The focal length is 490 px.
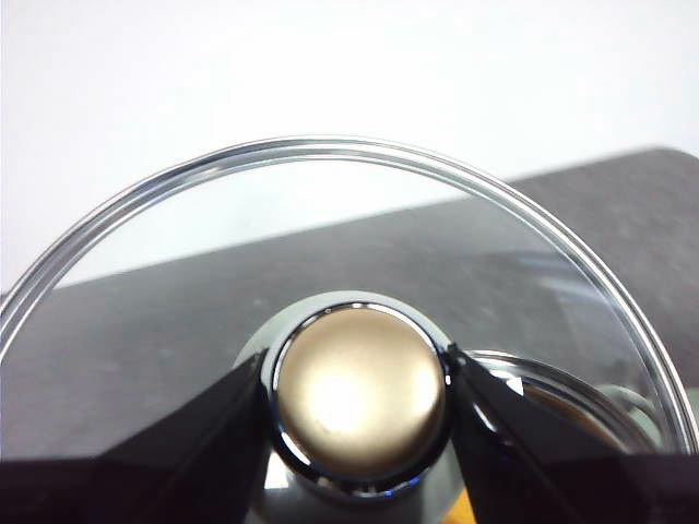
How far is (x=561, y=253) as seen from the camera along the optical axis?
0.20 metres

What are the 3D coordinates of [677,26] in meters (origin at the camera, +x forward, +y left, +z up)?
(0.848, -0.548, 0.405)

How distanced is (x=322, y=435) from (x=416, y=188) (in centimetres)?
78.9

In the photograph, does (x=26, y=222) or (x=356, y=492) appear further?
(x=26, y=222)

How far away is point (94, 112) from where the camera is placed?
0.63 m

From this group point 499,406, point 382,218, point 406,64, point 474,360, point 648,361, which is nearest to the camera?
point 499,406

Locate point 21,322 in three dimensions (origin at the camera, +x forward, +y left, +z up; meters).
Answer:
(0.159, 0.108, -0.019)

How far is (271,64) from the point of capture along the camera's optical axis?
66.9 cm

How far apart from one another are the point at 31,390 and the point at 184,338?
0.589ft

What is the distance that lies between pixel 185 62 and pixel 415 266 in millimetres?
417

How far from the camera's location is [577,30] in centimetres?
79.0

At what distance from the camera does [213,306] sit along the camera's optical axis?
0.70 metres

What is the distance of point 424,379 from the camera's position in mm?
104

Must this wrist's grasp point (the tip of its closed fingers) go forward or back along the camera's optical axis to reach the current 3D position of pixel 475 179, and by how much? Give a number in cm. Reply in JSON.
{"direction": "forward", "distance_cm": 8.1}

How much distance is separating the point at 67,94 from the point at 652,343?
2.212ft

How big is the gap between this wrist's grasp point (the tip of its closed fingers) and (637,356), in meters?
0.10

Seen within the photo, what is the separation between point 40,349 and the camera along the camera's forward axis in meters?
0.65

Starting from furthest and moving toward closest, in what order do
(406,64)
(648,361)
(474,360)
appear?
(406,64), (648,361), (474,360)

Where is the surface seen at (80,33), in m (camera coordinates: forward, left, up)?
(0.578, 0.323, 0.267)

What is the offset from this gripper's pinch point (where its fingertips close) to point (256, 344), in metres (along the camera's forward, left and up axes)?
(0.041, 0.036, -0.002)

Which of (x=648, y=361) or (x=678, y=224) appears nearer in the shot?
(x=648, y=361)

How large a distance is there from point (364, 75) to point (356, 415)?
2.258 ft

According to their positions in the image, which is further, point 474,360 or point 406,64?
point 406,64

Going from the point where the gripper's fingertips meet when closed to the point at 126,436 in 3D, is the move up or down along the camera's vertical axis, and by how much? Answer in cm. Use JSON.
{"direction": "down", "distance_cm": 16.0}

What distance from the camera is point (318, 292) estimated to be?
27.97 inches

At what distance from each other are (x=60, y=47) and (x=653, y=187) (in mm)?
932

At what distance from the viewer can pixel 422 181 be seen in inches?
33.75
